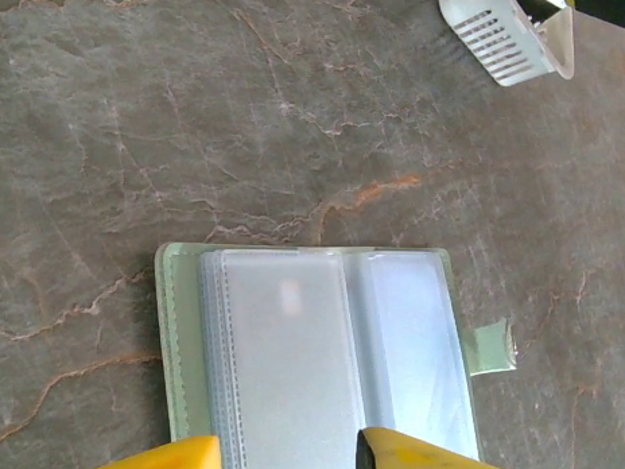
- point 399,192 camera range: 24.9 centimetres
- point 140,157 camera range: 15.4 centimetres
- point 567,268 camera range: 38.5 centimetres
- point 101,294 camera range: 13.6 centimetres
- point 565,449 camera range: 31.9 centimetres
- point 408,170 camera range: 25.9 centimetres
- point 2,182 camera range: 12.5 centimetres
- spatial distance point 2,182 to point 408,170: 18.2 centimetres
